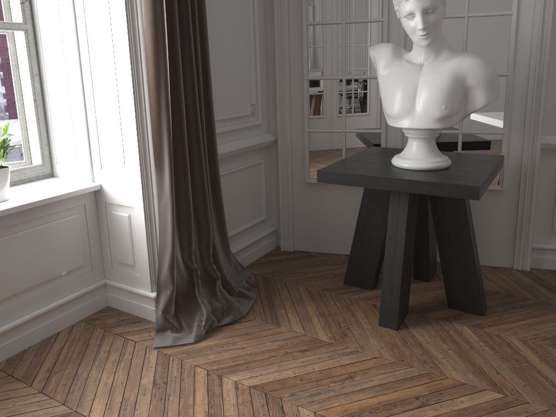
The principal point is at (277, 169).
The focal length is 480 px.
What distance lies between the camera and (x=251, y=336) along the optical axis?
2.29 m

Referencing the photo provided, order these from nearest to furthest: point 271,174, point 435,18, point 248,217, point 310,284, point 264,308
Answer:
1. point 435,18
2. point 264,308
3. point 310,284
4. point 248,217
5. point 271,174

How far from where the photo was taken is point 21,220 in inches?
86.0

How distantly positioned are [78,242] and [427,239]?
1.87 meters

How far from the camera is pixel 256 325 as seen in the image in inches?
93.9

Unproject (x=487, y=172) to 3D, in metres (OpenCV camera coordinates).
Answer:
(0.96, 0.02, 2.20)

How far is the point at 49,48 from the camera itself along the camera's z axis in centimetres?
245

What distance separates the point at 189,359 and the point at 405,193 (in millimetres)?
1243

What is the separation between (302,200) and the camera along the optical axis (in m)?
3.23

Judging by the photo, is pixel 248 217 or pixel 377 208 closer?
pixel 377 208

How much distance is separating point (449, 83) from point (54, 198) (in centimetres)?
191

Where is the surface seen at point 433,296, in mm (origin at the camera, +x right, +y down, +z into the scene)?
(847, 695, 2622)

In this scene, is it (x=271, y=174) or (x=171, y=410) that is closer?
(x=171, y=410)

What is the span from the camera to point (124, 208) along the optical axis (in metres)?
2.42

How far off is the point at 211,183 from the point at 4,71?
11.7ft

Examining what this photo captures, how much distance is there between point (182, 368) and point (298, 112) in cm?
170

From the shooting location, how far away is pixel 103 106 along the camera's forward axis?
2338 mm

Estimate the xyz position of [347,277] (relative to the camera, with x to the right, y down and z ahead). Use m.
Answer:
(0.40, 0.63, 2.78)

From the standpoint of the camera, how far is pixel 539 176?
9.35ft

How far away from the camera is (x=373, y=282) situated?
2693 mm

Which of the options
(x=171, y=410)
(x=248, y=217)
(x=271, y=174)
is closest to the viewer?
(x=171, y=410)

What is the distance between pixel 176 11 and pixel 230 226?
4.33 ft

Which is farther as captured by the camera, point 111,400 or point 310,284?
point 310,284
